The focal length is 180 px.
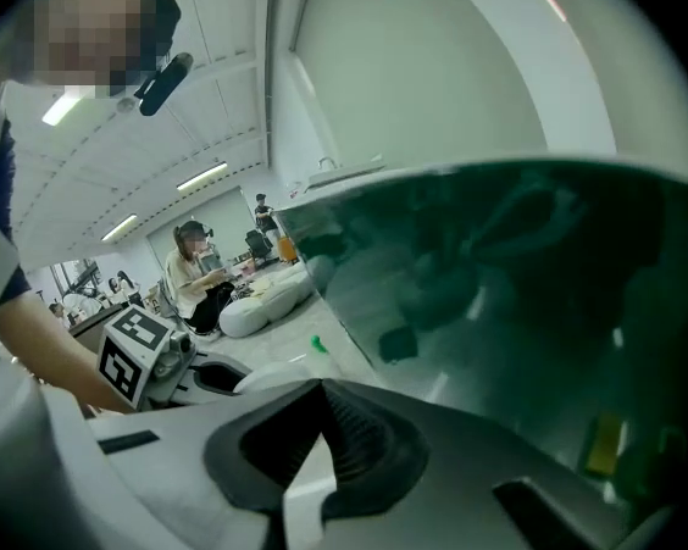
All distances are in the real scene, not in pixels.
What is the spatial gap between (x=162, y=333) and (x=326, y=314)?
1012 millimetres

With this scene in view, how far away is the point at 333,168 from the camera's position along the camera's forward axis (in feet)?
4.455

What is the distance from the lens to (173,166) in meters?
2.364

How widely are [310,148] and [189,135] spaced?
2220mm

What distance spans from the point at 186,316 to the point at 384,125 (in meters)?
1.926

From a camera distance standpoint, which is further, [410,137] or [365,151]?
[365,151]

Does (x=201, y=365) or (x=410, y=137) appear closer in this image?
(x=201, y=365)

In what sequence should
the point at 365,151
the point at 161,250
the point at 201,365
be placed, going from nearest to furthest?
the point at 201,365, the point at 365,151, the point at 161,250

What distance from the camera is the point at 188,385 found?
0.140 m

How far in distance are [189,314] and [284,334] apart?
811 millimetres

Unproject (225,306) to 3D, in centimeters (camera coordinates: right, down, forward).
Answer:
(-92.3, 24.5, 125.7)

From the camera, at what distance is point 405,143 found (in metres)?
0.913

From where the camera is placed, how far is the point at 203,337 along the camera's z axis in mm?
1270

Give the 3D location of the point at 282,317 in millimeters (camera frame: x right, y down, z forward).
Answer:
(-451, 315, 1290)

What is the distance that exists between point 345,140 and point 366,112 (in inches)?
15.41

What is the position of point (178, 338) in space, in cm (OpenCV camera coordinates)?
(-18.7, 7.2, 15.7)

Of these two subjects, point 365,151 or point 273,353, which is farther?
point 365,151

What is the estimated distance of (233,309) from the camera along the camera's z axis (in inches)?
44.83

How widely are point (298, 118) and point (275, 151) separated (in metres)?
1.977

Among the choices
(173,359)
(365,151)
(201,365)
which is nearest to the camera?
(173,359)

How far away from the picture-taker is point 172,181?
2.632 meters

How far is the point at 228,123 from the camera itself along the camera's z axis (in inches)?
88.28

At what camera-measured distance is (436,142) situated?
0.755 metres
